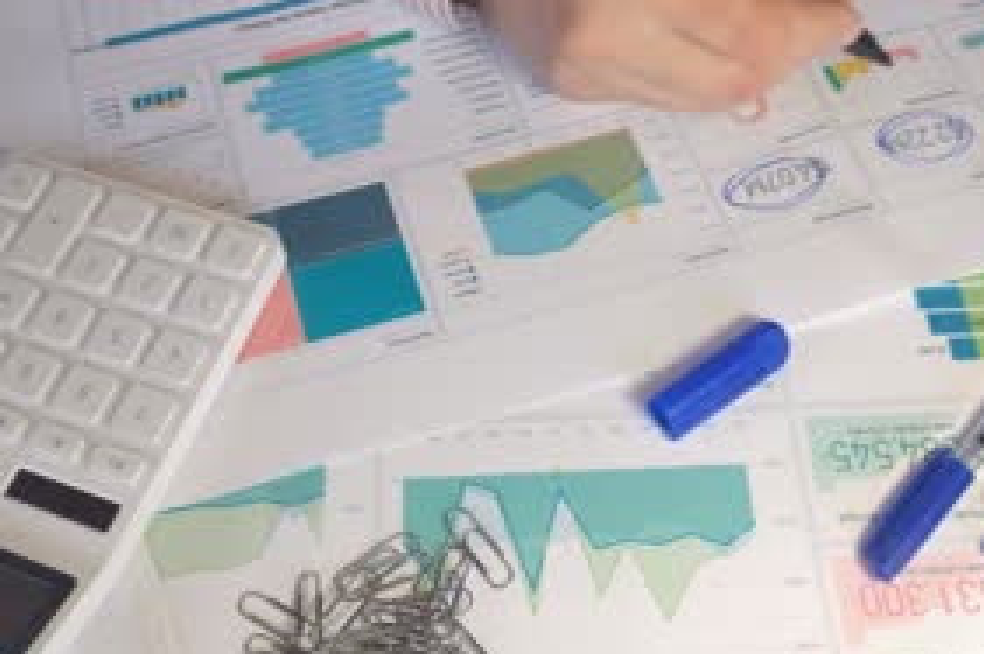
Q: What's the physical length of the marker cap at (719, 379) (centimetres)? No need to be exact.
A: 5cm
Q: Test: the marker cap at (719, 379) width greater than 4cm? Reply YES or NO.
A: NO
